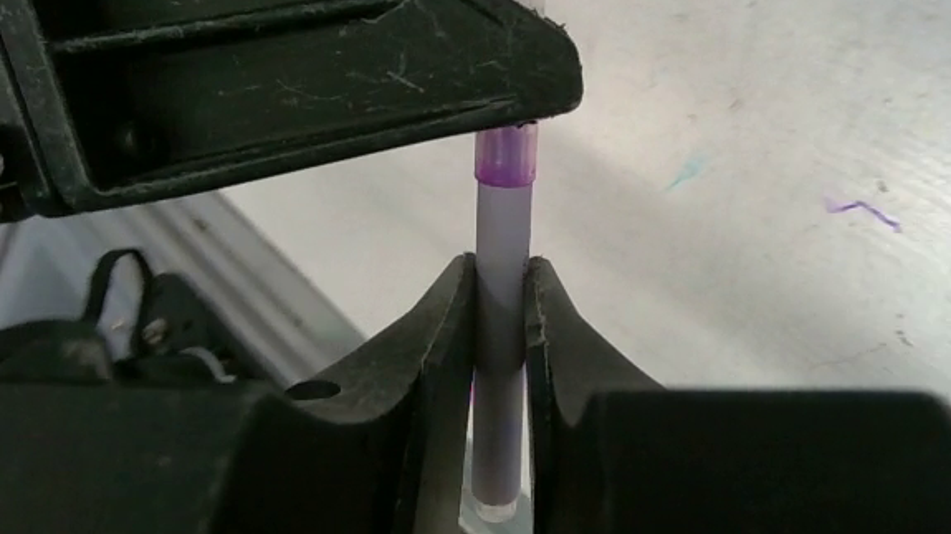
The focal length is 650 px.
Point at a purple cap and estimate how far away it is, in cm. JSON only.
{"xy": [505, 151], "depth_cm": 12.9}
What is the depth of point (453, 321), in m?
0.106
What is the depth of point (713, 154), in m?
0.280
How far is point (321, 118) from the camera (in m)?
0.107
